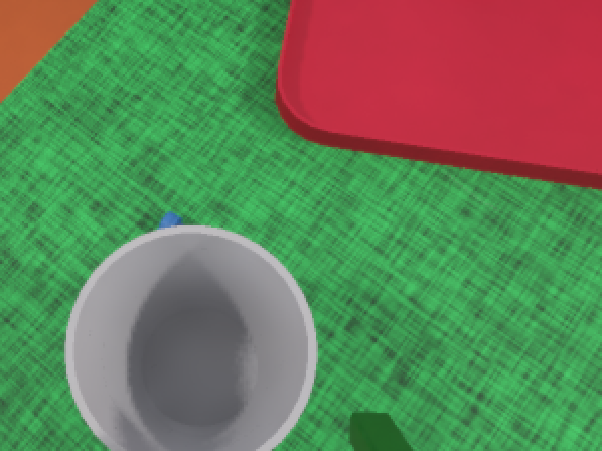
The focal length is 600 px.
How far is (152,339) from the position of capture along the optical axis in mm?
285

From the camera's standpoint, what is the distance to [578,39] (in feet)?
1.205

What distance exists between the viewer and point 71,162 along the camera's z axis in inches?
12.32

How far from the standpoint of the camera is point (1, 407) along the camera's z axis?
0.268 metres

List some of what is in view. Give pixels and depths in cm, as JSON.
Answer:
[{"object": "cup", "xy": [190, 351], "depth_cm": 28.6}, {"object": "tray", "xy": [534, 23], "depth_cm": 36.8}]

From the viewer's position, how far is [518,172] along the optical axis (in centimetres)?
33.5
